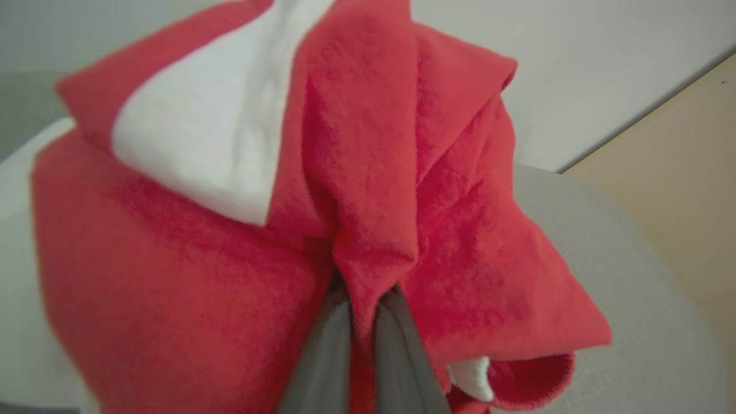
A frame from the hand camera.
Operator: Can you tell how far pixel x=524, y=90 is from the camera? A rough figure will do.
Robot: Depth: 53 cm.
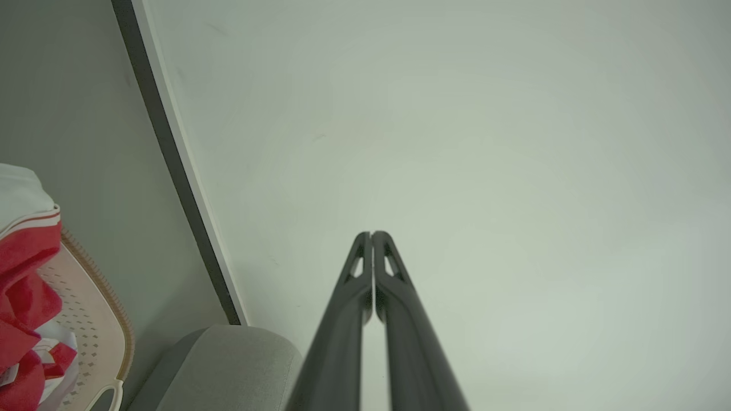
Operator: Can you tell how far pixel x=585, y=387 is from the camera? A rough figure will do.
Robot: Depth: 109 cm.
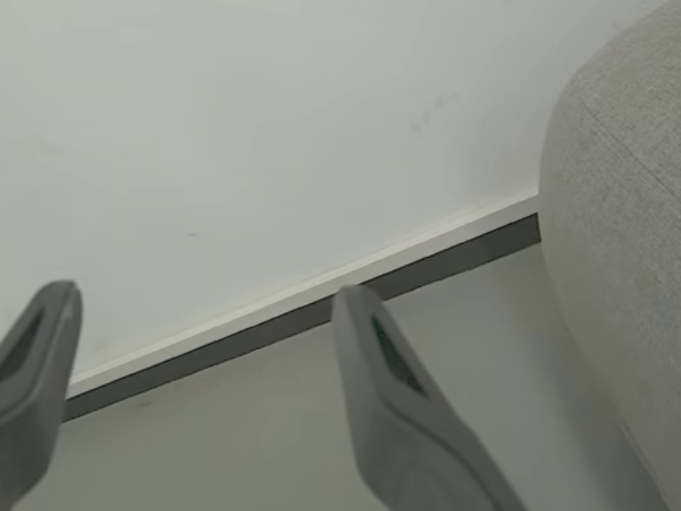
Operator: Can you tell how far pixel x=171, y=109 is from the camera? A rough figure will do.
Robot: Depth: 63 cm.
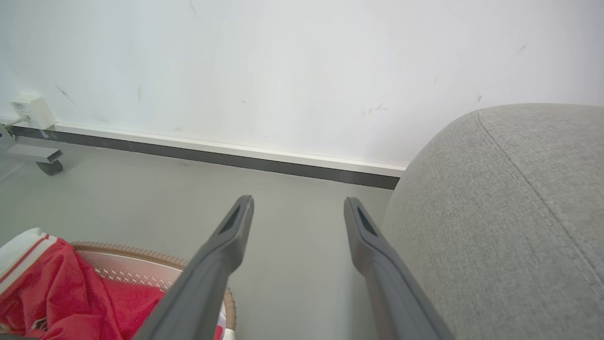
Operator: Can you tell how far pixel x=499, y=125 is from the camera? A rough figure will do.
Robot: Depth: 19 cm.
